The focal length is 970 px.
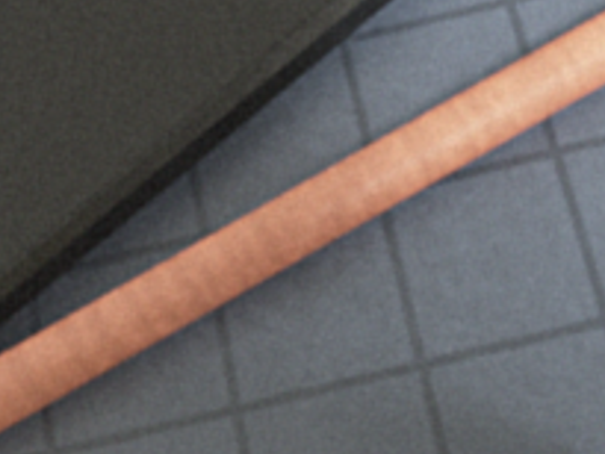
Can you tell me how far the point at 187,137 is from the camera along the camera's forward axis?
123 mm

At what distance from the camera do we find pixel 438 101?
12.8 centimetres

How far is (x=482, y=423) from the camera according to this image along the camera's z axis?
11.2 cm

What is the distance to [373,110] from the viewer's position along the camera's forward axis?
12.9cm

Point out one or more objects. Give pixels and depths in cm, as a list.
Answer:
- pen (240,255): 11.6 cm
- phone (1,51): 13.1 cm

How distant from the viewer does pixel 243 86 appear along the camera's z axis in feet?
0.408
